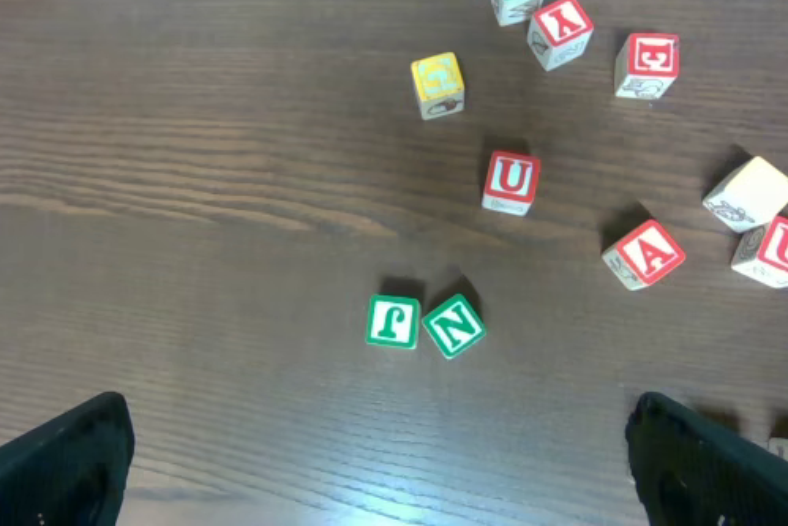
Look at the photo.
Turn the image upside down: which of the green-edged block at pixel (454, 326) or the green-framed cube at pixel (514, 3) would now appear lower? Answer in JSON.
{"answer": "the green-framed cube"}

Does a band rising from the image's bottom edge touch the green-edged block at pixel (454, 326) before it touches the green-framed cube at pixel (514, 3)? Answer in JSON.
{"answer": "yes"}

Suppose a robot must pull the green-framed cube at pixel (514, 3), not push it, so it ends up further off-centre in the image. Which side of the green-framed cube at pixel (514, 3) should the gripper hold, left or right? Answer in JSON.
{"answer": "right"}

